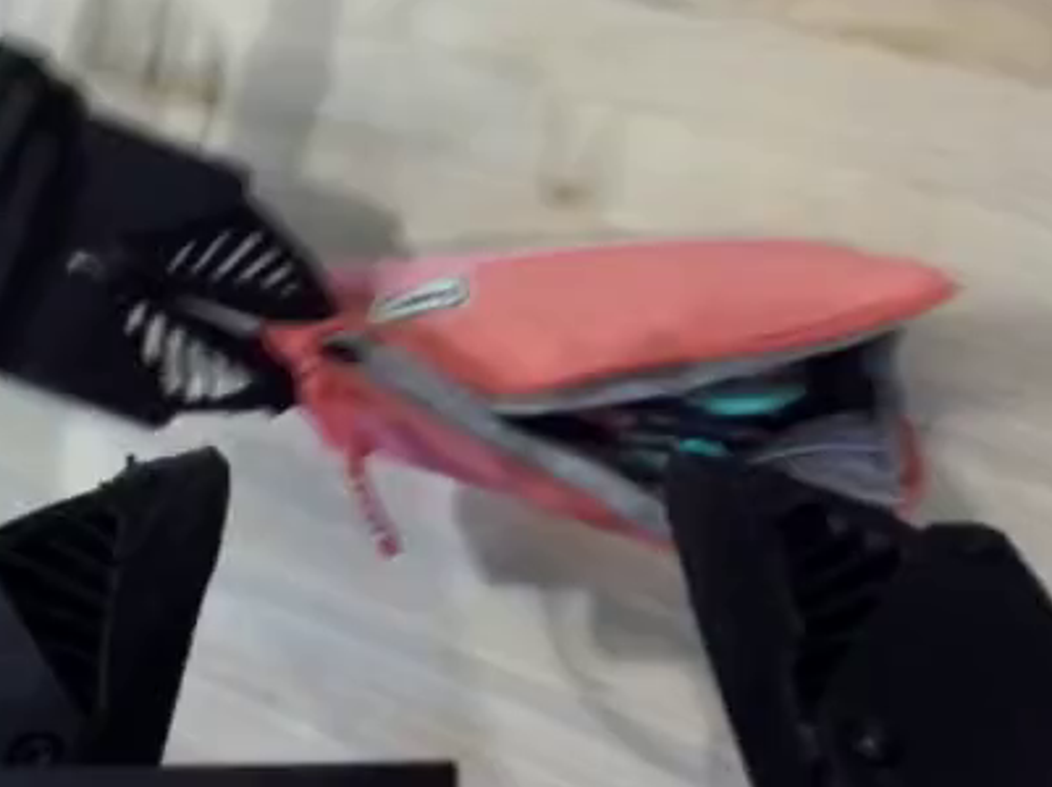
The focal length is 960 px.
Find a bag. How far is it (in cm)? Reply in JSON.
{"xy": [528, 371], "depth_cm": 31.2}
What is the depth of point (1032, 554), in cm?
35.7
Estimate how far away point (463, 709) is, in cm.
41.6
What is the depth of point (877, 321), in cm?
29.6
